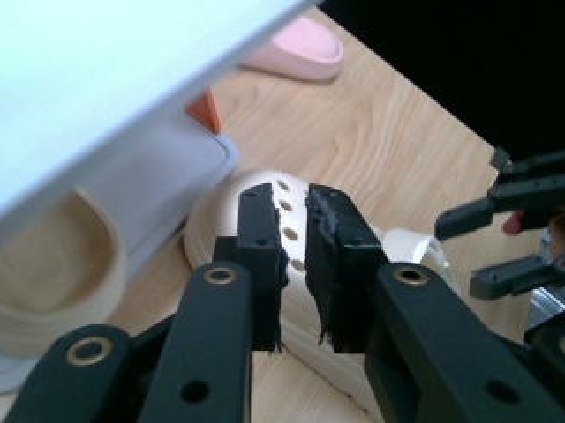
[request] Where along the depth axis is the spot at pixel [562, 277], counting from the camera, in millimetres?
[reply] around 227 mm
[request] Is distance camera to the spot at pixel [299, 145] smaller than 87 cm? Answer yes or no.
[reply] yes
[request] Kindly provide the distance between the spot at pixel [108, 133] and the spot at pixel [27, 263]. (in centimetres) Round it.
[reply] around 14 cm
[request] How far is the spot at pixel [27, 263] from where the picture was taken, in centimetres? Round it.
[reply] around 19 cm
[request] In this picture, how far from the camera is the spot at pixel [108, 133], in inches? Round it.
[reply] around 4 in
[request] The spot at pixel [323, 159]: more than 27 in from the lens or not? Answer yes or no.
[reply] no
